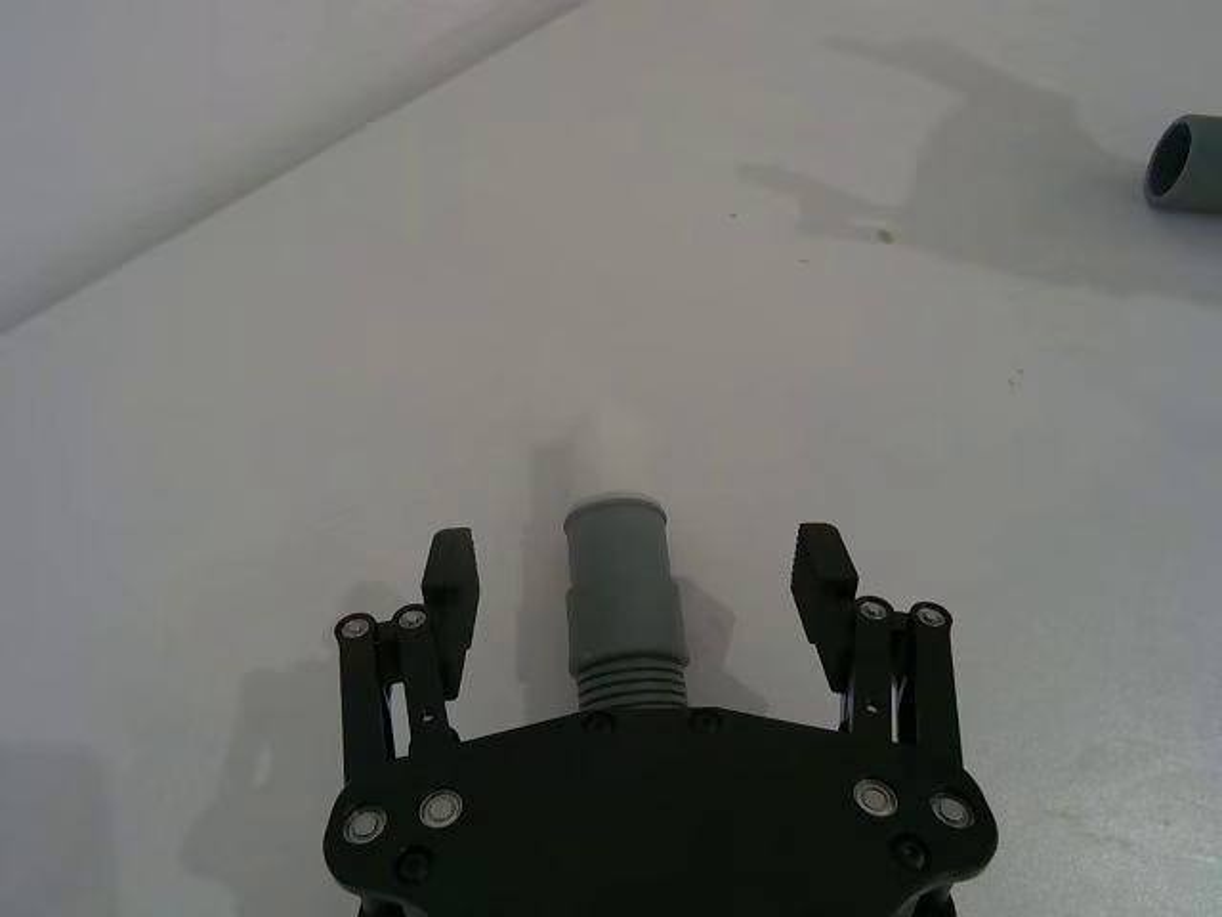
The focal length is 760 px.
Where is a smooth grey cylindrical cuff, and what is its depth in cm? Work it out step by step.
Pixel: (1186, 163)
Endpoints: (1182, 117), (1182, 211)
Size in the image = 211 - 117 = 94 px
Real size ≈ 3.2 cm
Depth = focal length * real size / size in the image = 760 * 3.2 / 94 = 25.9 cm
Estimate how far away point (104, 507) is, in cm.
23.3
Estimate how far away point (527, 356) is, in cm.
26.0
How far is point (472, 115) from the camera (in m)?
0.350
